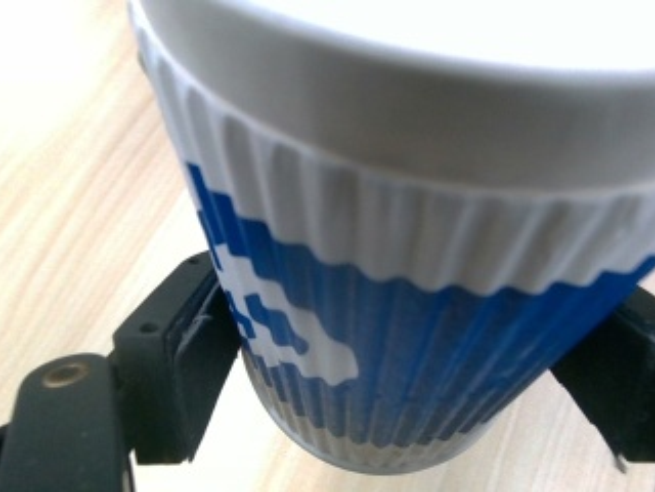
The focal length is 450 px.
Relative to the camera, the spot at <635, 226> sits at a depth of 4.3 cm.
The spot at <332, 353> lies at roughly 6.4 cm from the camera.
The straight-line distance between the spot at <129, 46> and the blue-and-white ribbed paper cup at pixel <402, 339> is 32.4 cm.
